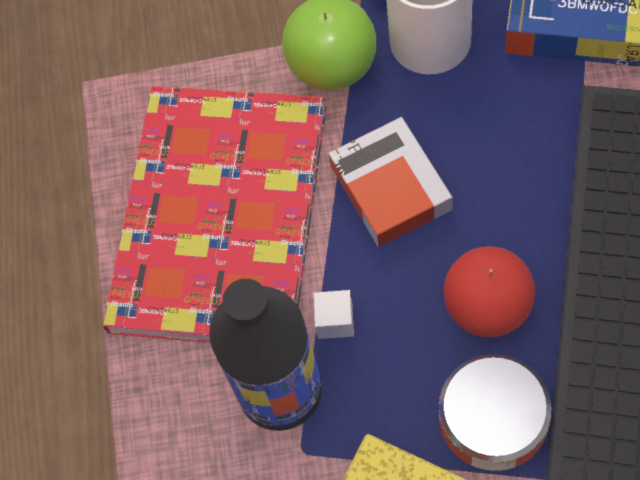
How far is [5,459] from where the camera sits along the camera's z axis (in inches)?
79.03

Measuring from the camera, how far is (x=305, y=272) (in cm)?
107.4

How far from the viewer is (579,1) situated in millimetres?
1114

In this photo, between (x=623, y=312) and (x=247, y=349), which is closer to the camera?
(x=247, y=349)

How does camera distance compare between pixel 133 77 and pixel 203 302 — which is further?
pixel 133 77

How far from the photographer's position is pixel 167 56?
7.507 feet

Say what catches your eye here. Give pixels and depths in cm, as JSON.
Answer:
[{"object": "box", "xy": [390, 181], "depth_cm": 107.2}, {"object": "cube", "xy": [333, 314], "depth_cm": 102.4}]

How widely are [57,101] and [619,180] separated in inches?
55.70

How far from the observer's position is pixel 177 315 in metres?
1.05

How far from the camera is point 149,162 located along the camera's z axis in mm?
1109

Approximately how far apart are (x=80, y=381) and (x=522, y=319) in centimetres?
119.2

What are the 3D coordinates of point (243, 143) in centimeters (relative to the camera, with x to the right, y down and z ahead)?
(-6.6, -8.3, 110.9)

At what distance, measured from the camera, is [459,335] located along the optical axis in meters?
1.04

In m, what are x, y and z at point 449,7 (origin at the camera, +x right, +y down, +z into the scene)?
(0.106, -0.191, 1.054)

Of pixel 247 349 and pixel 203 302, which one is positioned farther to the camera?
pixel 203 302

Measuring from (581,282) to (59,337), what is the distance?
1.24m

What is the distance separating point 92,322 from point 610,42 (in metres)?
1.21

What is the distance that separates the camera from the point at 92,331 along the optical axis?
208.3 centimetres
